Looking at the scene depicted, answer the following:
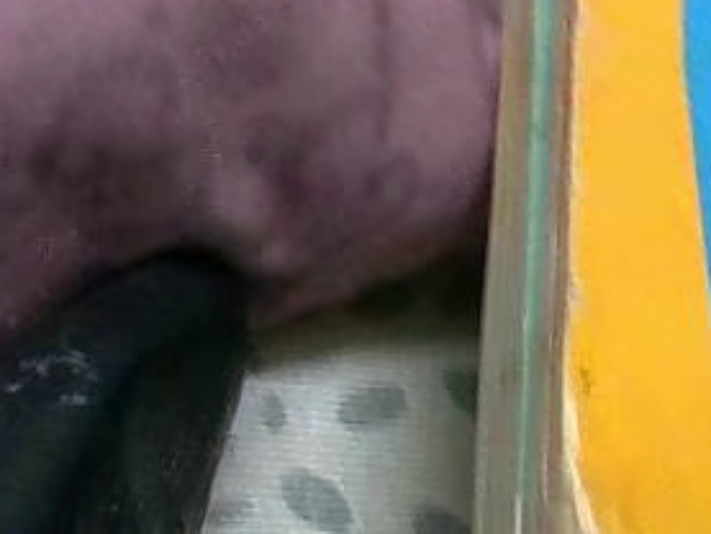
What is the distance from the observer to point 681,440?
3.26 inches

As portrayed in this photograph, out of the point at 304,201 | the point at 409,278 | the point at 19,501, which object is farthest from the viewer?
the point at 409,278

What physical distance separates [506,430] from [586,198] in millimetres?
22

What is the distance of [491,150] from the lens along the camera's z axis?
98 millimetres

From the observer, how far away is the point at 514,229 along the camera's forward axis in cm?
9.4

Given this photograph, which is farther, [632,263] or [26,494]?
[632,263]

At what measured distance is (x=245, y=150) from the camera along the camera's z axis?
3.27 inches

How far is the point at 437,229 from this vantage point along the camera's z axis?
0.10m

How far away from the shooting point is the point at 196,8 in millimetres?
77

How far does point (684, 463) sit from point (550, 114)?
0.114ft

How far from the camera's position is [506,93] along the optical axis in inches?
3.98

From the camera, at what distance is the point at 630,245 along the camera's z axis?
9.1 cm

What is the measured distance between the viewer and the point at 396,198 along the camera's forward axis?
9.3 cm

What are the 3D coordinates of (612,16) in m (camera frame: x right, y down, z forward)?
(0.026, -0.026, 0.104)

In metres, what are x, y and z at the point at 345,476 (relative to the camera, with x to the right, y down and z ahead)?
(-0.001, 0.021, 0.106)

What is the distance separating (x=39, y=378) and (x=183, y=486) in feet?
0.06

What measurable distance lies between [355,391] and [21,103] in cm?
5.0

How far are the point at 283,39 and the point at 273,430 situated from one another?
0.139ft

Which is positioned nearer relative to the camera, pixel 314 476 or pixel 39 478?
pixel 39 478

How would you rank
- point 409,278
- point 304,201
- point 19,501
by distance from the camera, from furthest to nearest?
point 409,278 > point 304,201 > point 19,501

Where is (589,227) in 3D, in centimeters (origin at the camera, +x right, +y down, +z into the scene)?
(2.0, -0.3, 9.0)

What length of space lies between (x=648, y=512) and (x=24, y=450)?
4.4cm
